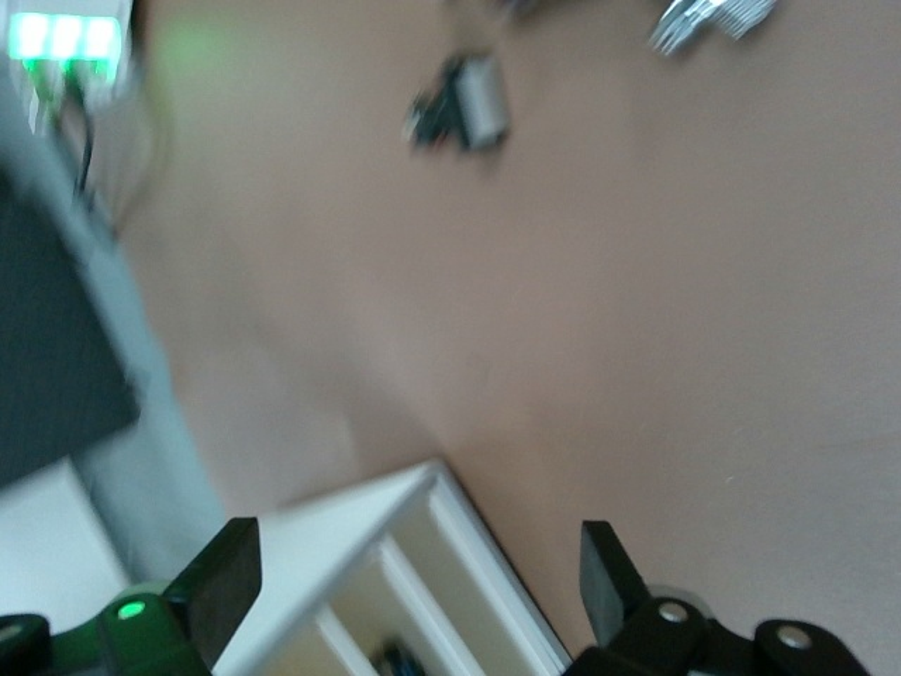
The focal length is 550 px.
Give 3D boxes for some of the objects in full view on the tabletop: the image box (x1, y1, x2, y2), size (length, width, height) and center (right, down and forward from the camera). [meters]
- small black gray motor: [404, 54, 510, 151], [0.064, 0.050, 0.032], [0.001, -0.140, 0.324] m

